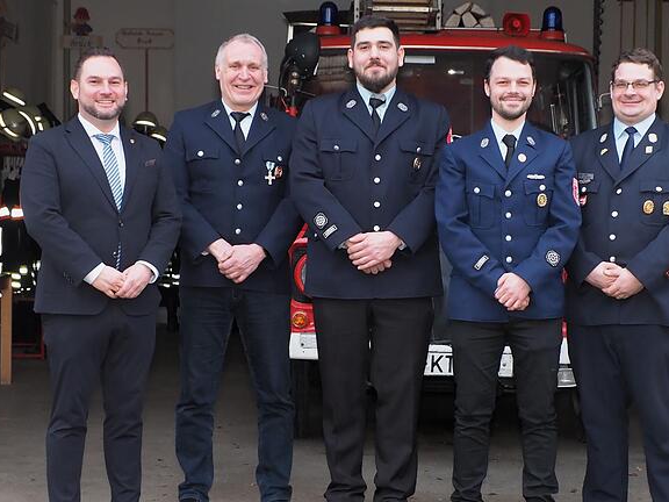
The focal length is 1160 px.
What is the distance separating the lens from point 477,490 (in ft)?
14.9

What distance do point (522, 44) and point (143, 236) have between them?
3006mm

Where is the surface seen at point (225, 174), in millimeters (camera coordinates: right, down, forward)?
(-448, -314, 4806)

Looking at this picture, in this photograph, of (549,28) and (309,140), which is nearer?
(309,140)

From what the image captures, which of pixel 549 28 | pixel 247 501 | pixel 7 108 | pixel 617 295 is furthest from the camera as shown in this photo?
pixel 7 108

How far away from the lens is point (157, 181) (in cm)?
454

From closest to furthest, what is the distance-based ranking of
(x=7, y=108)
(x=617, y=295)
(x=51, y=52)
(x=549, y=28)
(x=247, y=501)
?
(x=617, y=295) → (x=247, y=501) → (x=549, y=28) → (x=7, y=108) → (x=51, y=52)

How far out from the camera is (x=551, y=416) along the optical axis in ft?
14.8

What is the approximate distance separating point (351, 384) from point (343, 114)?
1.08 meters

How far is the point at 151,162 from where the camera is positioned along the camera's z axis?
4.51m

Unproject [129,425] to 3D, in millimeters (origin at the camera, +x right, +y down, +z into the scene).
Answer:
(-791, 675, 4510)

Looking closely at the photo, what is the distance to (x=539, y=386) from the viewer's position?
4496 mm

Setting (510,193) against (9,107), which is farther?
(9,107)

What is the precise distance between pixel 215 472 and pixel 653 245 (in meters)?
2.60

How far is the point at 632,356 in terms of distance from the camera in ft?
14.7

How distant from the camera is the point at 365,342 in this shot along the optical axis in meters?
4.64

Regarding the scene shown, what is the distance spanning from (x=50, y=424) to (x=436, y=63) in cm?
325

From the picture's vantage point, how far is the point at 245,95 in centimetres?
481

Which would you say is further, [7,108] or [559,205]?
[7,108]

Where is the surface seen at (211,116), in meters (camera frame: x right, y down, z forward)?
(-0.51, -0.56, 4.87)

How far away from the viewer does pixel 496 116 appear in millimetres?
4588

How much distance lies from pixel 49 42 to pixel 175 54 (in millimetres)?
1522

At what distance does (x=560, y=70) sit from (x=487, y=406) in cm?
279
